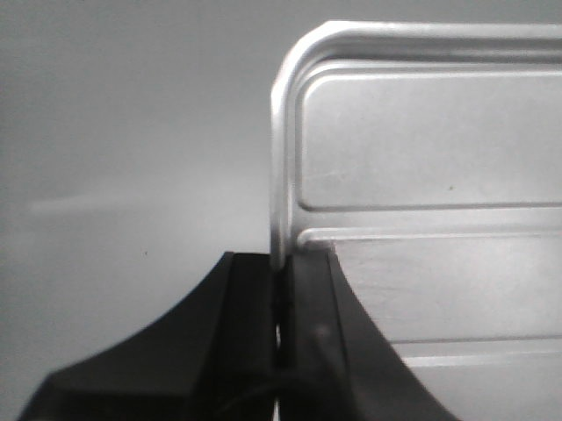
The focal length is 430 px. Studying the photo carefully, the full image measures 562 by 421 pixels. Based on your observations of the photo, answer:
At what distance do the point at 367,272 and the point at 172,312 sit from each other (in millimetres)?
74

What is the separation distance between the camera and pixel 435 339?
144 mm

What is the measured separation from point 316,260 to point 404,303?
1.92 inches

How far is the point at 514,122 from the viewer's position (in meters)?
0.133

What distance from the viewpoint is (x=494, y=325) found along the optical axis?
0.145 m

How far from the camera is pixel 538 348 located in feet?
0.479

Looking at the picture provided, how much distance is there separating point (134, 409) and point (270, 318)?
0.043 m

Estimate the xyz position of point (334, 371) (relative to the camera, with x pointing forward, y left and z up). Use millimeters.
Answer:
(70, -10, -29)

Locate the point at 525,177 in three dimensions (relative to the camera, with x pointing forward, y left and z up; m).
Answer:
(0.136, -0.079, 0.004)

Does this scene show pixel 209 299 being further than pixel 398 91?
No

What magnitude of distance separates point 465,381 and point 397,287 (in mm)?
40

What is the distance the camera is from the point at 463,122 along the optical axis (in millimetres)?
132

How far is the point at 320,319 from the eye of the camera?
84 mm

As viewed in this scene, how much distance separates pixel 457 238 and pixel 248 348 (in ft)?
0.288

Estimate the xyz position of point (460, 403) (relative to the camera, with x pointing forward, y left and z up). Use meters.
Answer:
(0.145, -0.063, -0.071)

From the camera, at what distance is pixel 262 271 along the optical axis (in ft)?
0.346

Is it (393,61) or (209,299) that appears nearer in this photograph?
(209,299)

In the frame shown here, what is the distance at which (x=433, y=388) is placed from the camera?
0.143m

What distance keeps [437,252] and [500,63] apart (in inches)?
2.35

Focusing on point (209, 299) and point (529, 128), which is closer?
point (209, 299)

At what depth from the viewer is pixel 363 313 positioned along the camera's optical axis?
8.7 centimetres
